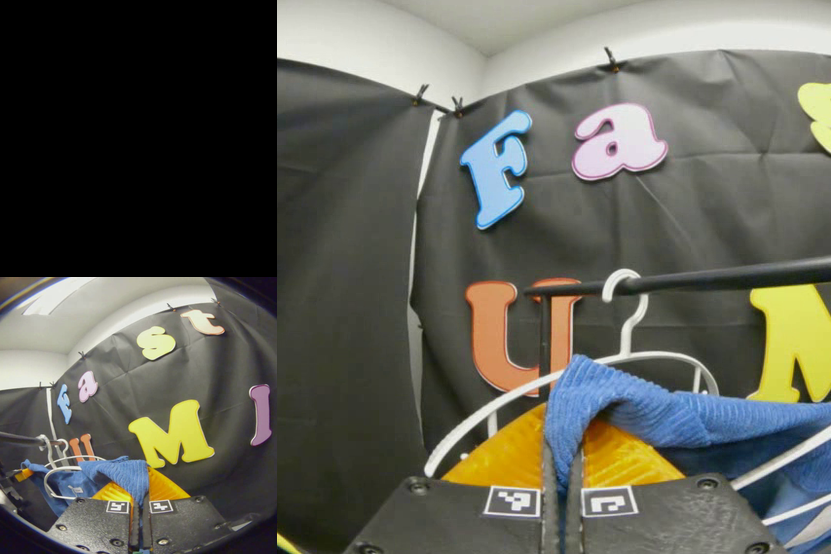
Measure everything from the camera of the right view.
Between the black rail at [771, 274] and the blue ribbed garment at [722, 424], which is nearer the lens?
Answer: blue ribbed garment
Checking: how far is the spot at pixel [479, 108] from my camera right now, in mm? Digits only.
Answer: 791
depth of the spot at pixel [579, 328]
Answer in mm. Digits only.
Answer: 591
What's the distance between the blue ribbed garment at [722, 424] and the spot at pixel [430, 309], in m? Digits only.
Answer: 0.733
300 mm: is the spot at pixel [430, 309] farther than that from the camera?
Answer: yes
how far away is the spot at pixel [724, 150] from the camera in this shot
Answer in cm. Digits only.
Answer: 49.7
